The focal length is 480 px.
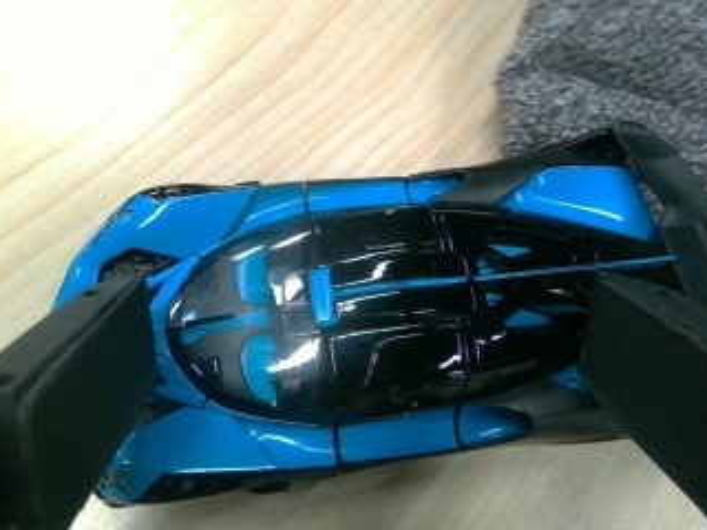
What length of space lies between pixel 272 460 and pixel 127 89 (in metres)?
0.122

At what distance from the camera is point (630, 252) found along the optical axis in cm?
10.7

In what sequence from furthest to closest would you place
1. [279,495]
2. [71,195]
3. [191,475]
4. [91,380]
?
[71,195]
[279,495]
[191,475]
[91,380]

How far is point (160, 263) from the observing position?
0.343ft

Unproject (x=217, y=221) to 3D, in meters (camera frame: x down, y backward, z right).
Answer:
(-0.010, -0.107, -0.031)

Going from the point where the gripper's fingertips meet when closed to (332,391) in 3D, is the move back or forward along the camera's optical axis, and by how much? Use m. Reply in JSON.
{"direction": "back", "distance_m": 0.021}

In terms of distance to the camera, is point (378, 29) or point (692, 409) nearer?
point (692, 409)

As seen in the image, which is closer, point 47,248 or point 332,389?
point 332,389

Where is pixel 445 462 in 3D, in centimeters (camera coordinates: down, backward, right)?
(4.8, -11.7, 2.2)

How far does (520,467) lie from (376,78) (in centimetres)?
12.2

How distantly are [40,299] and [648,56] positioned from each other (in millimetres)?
169

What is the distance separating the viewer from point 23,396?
0.053m

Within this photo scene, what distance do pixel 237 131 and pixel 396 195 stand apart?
61mm

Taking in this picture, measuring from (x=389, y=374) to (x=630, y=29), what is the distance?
0.109m

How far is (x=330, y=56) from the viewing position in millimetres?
160

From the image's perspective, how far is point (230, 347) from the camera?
9.7cm

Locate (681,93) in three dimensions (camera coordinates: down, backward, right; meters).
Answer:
(-0.044, -0.129, 0.084)

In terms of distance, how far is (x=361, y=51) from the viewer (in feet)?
0.533

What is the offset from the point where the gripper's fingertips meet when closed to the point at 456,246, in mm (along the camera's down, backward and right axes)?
(-11, 14, 19)

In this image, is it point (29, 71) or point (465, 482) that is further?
point (29, 71)

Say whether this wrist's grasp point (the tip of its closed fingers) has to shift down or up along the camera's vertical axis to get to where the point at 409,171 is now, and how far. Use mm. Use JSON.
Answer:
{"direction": "up", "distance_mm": 36}

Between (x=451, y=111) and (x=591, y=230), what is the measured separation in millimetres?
66

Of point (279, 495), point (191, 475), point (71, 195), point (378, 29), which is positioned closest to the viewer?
point (191, 475)

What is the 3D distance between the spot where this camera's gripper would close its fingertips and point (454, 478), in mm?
49

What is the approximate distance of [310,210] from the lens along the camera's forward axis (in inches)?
4.33

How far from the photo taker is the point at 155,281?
101 mm

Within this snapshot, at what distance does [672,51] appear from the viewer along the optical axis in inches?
4.97
